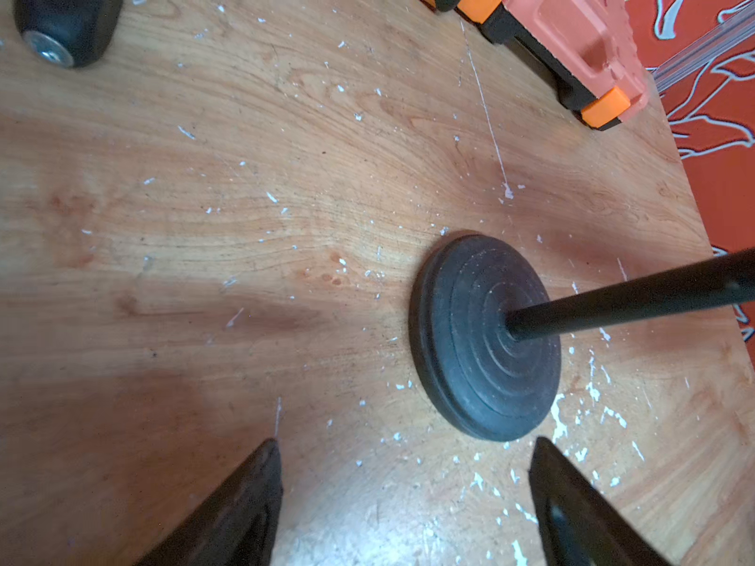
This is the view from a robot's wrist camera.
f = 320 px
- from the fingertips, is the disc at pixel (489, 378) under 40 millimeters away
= no
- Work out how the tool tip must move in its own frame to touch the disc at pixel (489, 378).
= 44 millimeters to the right, 32 millimeters down, 62 millimeters forward
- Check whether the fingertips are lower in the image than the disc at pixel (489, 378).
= yes
